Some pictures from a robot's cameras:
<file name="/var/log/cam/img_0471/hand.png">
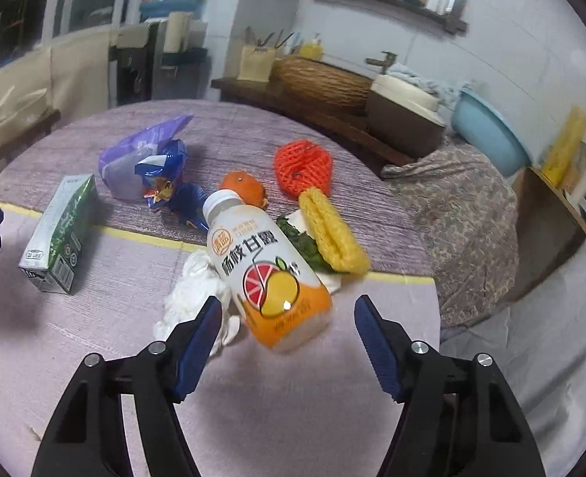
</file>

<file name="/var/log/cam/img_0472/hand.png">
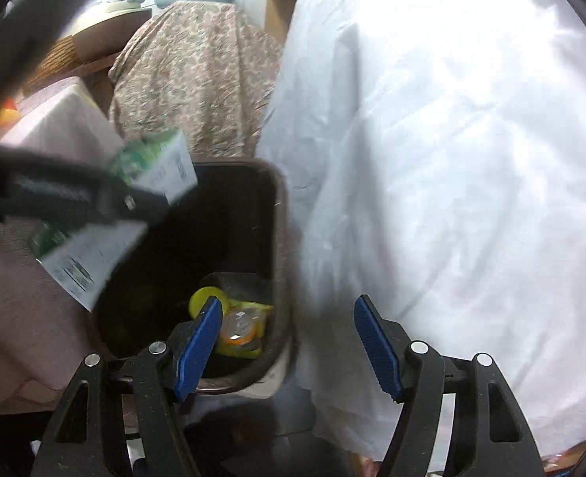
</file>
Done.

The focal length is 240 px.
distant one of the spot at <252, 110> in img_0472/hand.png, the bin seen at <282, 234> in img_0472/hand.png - the spot at <252, 110> in img_0472/hand.png
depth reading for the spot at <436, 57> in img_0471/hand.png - 65.9 cm
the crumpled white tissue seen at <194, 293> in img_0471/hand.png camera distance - 15.5 cm
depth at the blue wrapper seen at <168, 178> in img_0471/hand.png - 17.1 cm
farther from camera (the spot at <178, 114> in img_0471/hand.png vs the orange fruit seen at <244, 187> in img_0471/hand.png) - the spot at <178, 114> in img_0471/hand.png
